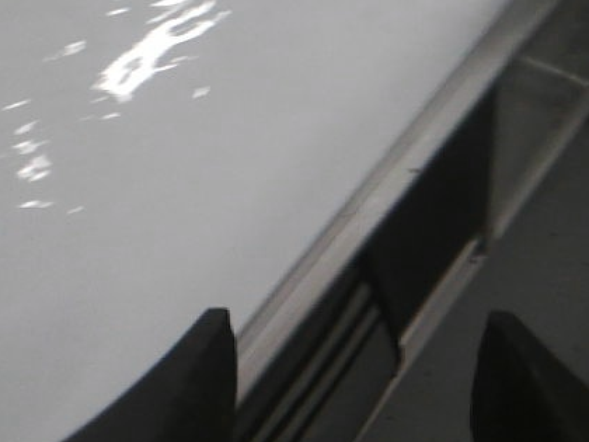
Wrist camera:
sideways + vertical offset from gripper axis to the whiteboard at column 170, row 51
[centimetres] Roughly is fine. left 6 / up 2
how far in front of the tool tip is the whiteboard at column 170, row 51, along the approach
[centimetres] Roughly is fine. 15
